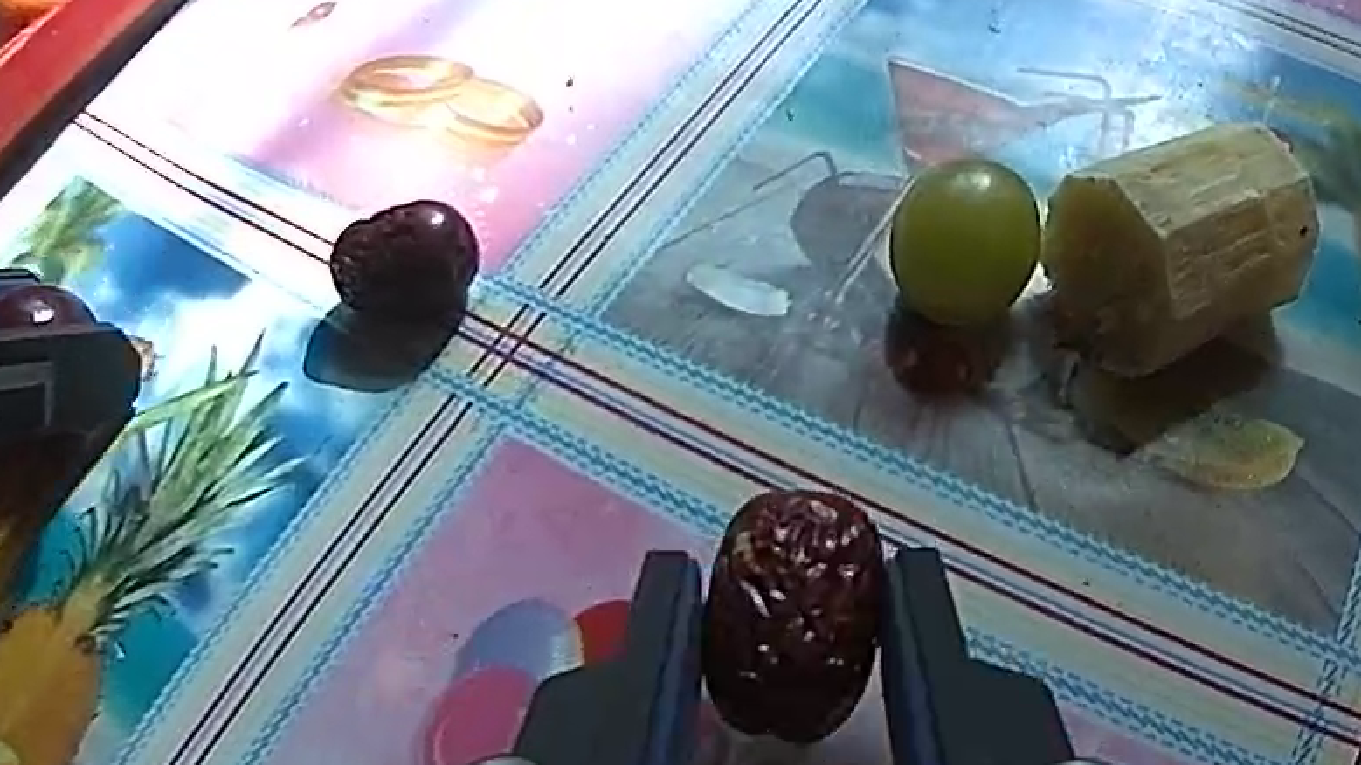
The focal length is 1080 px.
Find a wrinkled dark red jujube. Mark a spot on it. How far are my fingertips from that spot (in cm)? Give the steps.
Where the fingertips would meet: at (791, 613), depth ≈ 12.9 cm
Wrinkled dark red jujube: at (795, 640), depth ≈ 11.1 cm
Ahead = object depth - fingertip depth = 11.1 - 12.9 = -1.8 cm
Right of the fingertips ≈ 0.0 cm
Down from the fingertips ≈ -0.2 cm
Straight-line distance = √(ahead² + right² + down²) = √((-1.8)² + 0.0² + (-0.2)²) = 1.8 cm
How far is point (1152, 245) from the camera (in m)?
0.145
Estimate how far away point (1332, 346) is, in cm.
16.3
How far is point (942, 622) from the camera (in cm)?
10.3
